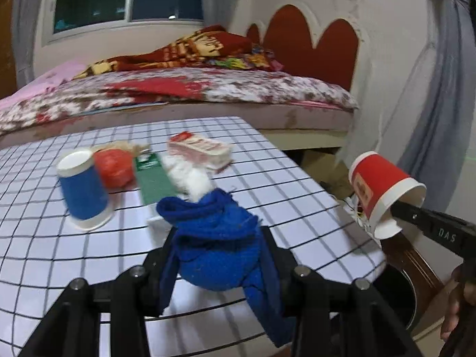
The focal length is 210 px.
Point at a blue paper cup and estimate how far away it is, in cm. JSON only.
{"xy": [85, 196], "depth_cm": 20.1}
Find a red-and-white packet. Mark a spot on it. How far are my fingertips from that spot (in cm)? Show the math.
Where the fingertips would meet: pixel (218, 231), depth: about 13.1 cm
Red-and-white packet: pixel (212, 153), depth: about 32.4 cm
Ahead = object depth - fingertip depth = 32.4 - 13.1 = 19.3 cm
Right of the fingertips: about -0.9 cm
Down from the fingertips: about -7.2 cm
Distance = sqrt(ahead^2 + right^2 + down^2) = sqrt(19.3^2 + (-0.9)^2 + (-7.2)^2) = 20.6 cm
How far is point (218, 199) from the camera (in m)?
0.116
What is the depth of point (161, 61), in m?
1.283
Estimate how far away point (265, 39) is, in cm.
144.3
